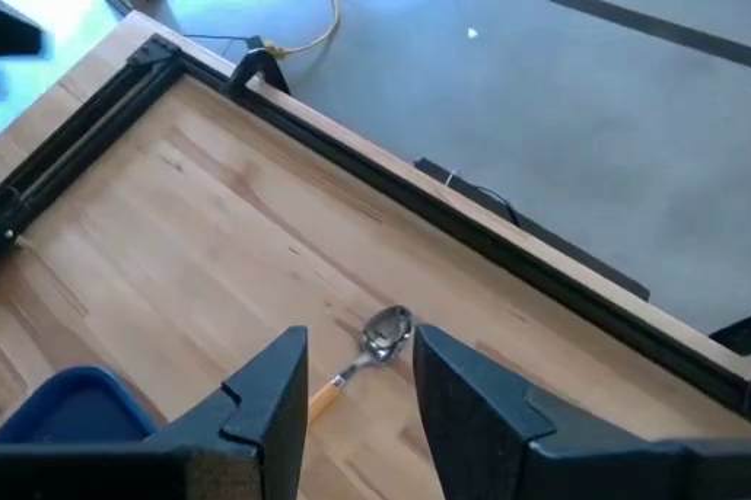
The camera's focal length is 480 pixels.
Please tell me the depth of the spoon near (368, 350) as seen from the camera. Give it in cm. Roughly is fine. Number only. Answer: 45
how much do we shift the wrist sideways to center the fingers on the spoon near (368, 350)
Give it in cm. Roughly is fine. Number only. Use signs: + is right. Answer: 3
